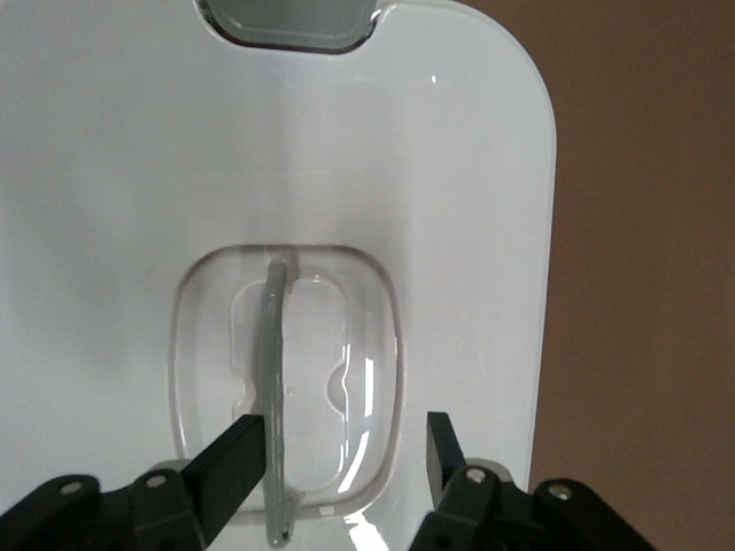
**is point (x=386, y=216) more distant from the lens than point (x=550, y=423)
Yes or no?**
No

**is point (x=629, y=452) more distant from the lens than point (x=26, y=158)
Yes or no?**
Yes

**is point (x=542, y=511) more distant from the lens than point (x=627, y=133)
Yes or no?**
No

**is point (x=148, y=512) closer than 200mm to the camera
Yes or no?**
Yes

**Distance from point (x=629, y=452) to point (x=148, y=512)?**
Around 444mm

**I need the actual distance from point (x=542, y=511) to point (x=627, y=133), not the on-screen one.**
Around 362mm

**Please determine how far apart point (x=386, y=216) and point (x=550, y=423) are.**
Around 303mm

